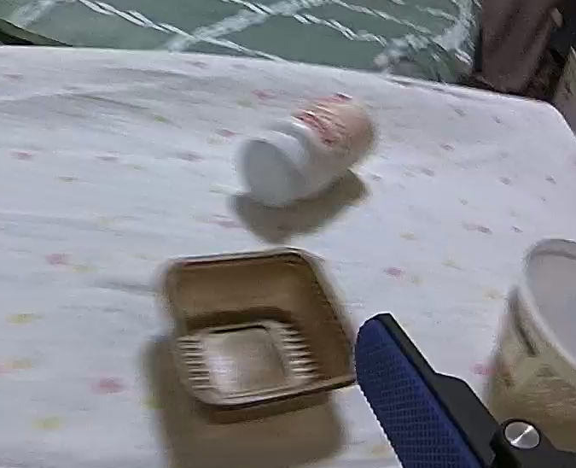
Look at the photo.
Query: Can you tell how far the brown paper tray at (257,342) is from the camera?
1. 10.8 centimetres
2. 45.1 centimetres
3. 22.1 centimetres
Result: 3
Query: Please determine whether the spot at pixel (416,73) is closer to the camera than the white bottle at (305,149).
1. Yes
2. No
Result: 2
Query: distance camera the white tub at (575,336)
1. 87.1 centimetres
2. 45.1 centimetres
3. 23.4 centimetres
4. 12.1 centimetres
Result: 3
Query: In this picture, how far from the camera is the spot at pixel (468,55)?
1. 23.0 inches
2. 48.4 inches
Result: 2
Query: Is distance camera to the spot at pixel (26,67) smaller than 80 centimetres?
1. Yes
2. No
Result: 1
